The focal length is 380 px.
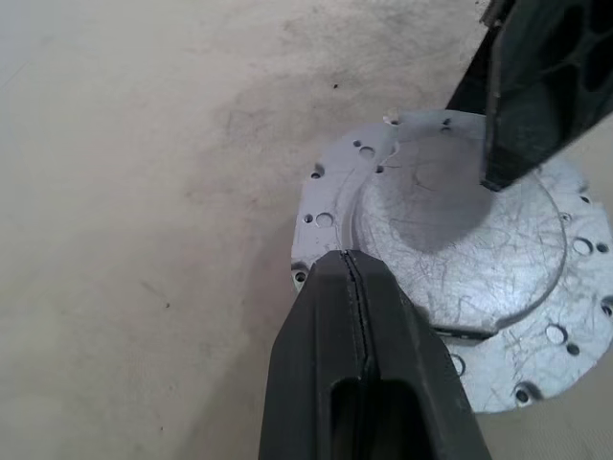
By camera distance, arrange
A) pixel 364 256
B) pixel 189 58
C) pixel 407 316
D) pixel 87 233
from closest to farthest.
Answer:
pixel 407 316
pixel 364 256
pixel 87 233
pixel 189 58

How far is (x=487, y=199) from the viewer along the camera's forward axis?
10.0 cm

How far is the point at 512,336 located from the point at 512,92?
5.5cm

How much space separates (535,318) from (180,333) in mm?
102

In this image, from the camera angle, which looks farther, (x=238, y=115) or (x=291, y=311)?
(x=238, y=115)

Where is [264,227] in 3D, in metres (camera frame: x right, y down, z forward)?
(-0.015, -0.002, 0.141)

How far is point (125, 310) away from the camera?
12.8 centimetres

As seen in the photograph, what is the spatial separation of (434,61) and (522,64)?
0.349 feet

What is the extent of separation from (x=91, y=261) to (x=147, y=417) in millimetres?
61

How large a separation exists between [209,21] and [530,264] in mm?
198

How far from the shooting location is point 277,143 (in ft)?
0.528

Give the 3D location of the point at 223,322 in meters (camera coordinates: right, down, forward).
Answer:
(-0.027, 0.029, 0.124)

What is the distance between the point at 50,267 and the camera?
0.454 feet

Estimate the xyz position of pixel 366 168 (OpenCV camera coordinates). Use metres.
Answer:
(0.018, -0.019, 0.112)

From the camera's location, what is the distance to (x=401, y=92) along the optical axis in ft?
0.549

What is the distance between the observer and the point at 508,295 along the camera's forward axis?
0.293ft

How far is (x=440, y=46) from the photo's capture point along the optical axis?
180 millimetres

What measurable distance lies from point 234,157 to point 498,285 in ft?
0.364

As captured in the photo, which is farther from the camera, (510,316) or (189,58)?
(189,58)

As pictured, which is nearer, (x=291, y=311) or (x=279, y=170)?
(x=291, y=311)

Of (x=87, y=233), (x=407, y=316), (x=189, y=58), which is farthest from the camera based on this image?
(x=189, y=58)

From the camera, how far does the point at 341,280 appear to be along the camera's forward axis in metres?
0.076

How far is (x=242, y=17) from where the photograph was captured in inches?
8.04
